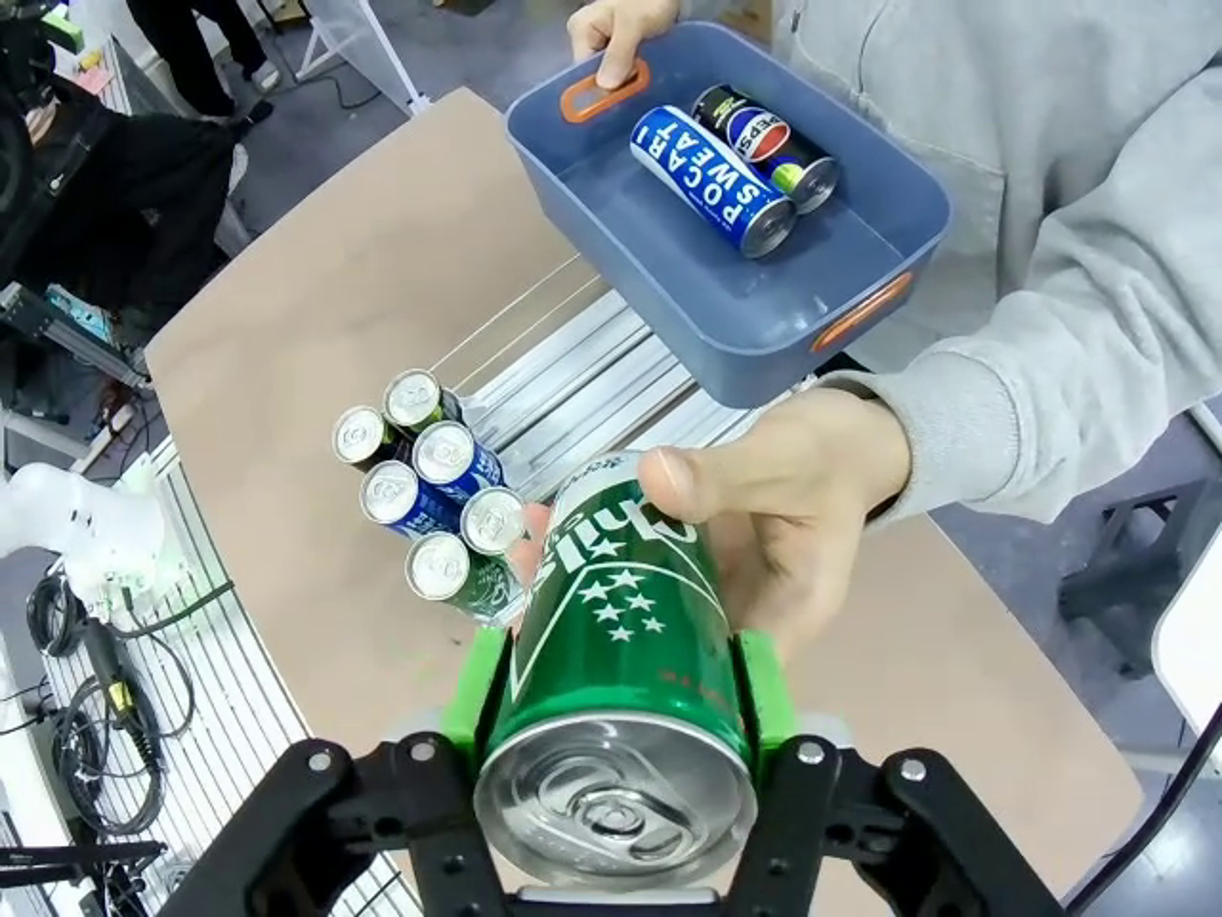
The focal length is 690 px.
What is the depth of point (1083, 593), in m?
1.24
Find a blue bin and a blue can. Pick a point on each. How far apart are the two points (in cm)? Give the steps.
Blue bin: pixel (753, 325), depth ~ 45.2 cm
Blue can: pixel (447, 457), depth ~ 52.4 cm
Gap in the image plane ~ 23.9 cm
Depth gap = 52.4 - 45.2 = 7.2 cm
Distance = sqrt(gap in the image plane**2 + depth gap**2) = sqrt(23.9**2 + 7.2**2) = 25.0 cm
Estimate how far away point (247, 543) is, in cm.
69.6
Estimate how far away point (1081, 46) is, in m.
0.27
